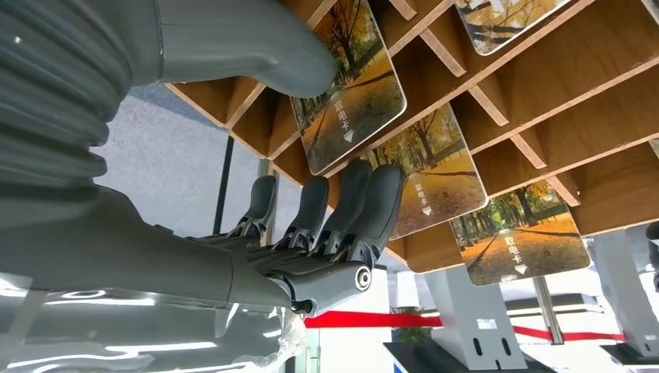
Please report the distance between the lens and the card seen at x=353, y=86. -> 139 millimeters
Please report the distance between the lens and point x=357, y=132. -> 138 millimeters
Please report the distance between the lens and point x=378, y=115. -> 129 millimeters
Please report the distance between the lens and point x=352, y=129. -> 140 millimeters
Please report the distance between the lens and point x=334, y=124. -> 149 millimeters
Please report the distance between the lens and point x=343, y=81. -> 143 millimeters
